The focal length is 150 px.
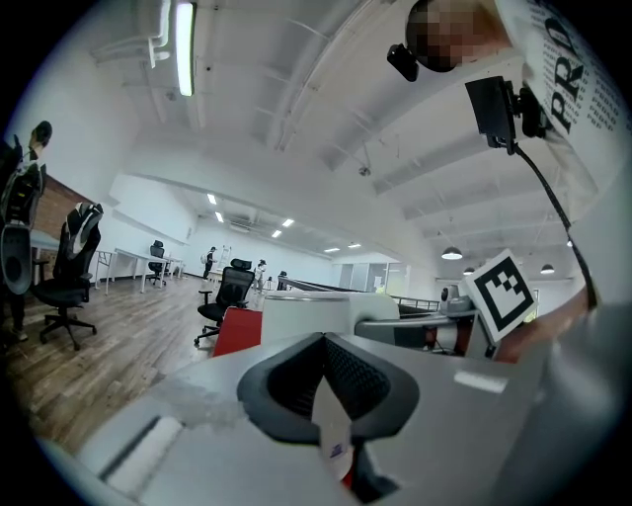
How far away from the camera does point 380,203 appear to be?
3.488m

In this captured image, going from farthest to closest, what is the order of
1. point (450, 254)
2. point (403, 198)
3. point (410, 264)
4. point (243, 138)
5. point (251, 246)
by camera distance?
1. point (251, 246)
2. point (410, 264)
3. point (403, 198)
4. point (450, 254)
5. point (243, 138)

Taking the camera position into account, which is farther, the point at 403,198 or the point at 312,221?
the point at 403,198

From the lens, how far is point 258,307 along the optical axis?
353.0cm

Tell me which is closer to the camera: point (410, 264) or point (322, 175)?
point (322, 175)

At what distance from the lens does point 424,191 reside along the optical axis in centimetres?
286.6

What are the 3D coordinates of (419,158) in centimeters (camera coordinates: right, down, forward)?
(183.3, -180.7, 212.2)

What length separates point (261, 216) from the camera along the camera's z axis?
4790mm

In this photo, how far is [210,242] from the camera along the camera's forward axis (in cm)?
443.3

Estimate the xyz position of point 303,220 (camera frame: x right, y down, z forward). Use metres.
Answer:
(-0.276, -0.679, 2.703)

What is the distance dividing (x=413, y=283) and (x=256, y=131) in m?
5.654

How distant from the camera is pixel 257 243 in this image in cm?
507.8

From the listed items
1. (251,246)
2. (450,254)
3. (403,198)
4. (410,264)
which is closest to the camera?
(450,254)

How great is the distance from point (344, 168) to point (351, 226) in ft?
3.988

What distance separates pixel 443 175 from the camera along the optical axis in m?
2.229

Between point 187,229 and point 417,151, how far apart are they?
21.565 ft

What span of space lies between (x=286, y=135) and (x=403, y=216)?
11.889ft

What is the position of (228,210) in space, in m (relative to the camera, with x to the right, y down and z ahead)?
(-3.057, -1.585, 4.507)

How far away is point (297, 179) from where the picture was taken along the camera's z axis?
2.496 meters

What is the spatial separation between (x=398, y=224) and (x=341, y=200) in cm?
195.9

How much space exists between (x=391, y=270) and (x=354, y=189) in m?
3.209

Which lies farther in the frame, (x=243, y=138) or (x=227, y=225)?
(x=227, y=225)

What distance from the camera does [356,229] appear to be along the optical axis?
10.187ft
